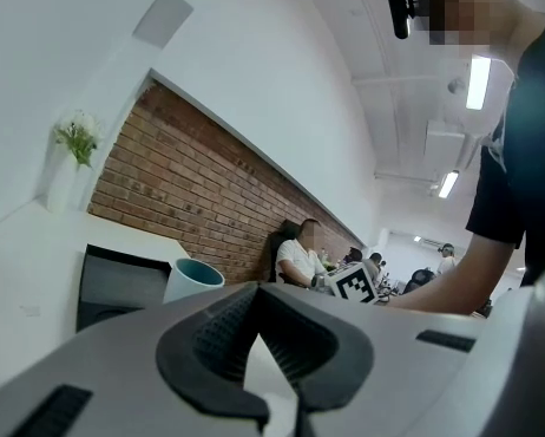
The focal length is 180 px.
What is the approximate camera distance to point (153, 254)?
516 mm

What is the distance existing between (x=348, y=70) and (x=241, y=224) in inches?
86.03

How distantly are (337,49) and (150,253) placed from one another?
2.454m

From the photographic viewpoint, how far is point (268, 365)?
27.5 centimetres

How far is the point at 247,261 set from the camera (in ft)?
4.703

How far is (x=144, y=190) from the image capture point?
75.2 cm

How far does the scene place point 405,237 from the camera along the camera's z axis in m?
4.192

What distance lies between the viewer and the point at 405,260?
4.145m

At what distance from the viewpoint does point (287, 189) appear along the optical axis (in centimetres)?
156.5

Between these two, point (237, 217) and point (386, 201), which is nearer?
point (237, 217)

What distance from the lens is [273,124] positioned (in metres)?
1.081

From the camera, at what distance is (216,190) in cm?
105.8

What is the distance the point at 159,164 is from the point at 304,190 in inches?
46.98

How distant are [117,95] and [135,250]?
555mm

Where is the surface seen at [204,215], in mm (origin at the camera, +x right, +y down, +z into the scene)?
(-413, -14, 1042)

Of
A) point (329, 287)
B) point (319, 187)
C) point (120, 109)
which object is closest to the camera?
point (329, 287)

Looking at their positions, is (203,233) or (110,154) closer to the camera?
(110,154)

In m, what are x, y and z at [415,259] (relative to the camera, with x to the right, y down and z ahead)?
(3.683, 1.110, 3.968)

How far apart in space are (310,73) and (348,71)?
938 mm

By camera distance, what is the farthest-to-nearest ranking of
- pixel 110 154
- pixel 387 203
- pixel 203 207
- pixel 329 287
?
1. pixel 387 203
2. pixel 203 207
3. pixel 110 154
4. pixel 329 287

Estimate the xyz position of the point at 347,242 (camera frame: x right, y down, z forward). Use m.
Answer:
(1.433, 0.476, 3.326)

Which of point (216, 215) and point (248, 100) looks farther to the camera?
point (216, 215)

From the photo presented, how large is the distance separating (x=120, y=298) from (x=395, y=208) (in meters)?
5.187
